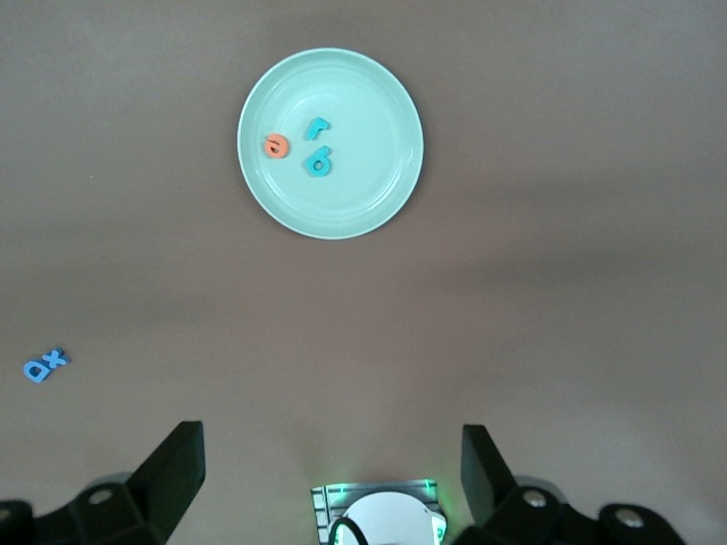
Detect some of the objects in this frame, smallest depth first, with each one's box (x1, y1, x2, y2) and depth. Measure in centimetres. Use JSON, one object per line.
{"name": "light turquoise plate", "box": [237, 49, 424, 240], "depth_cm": 47.1}
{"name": "blue plastic letter", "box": [306, 117, 329, 141], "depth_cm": 47.5}
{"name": "blue plastic letter", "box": [304, 146, 332, 177], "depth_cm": 49.6}
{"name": "blue plastic letter", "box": [42, 347, 70, 369], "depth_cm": 58.2}
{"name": "blue plastic letter", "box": [24, 360, 51, 383], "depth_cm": 58.9}

